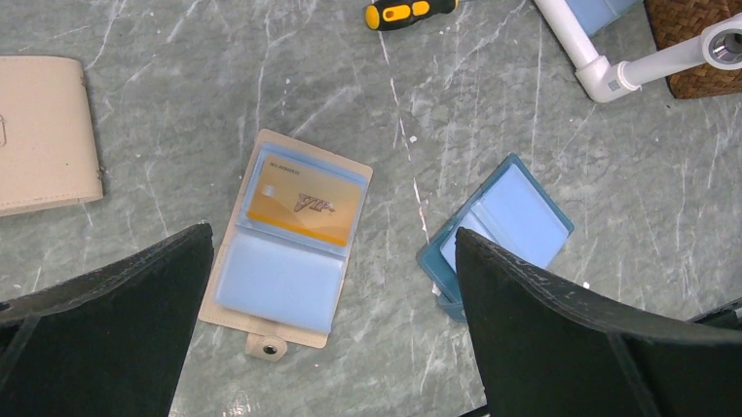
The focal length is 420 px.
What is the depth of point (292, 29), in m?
0.381
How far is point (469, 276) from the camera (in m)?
0.130
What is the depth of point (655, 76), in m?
0.418
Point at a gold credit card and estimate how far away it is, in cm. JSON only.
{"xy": [306, 200], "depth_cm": 35.1}
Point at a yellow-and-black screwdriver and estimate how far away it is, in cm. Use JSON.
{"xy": [397, 10], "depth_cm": 38.5}
